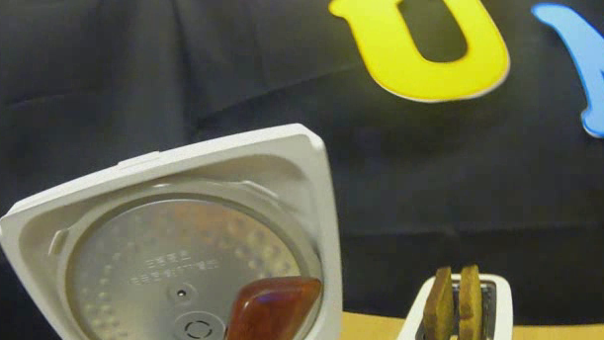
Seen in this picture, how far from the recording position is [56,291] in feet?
0.549

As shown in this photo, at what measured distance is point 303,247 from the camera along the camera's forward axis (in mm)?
219

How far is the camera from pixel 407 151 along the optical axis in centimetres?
56.4

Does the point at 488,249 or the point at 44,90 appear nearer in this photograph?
the point at 488,249

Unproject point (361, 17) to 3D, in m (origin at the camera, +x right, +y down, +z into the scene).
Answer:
(0.134, -0.355, 0.567)

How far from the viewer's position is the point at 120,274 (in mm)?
191

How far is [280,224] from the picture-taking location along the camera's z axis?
21.1 cm

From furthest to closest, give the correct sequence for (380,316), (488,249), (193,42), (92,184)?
(193,42) > (380,316) > (488,249) > (92,184)

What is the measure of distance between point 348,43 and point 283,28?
157 mm

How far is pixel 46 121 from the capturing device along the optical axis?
0.668 metres

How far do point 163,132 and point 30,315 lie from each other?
73.8 centimetres

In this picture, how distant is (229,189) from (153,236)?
0.065 m

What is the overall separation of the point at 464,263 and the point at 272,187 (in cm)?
48.7

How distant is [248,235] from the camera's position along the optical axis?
21.0 cm

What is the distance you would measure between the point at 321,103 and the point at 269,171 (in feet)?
1.519

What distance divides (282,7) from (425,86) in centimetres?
36.9

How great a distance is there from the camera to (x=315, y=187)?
20.3 centimetres

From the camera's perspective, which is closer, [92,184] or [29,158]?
[92,184]

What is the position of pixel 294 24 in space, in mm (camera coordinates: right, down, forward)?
(1, -368, 635)

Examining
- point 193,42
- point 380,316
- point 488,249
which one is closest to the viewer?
point 488,249

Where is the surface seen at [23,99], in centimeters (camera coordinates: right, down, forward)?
(-73.3, -28.4, 60.9)

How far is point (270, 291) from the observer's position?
86 millimetres

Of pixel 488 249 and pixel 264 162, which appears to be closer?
pixel 264 162
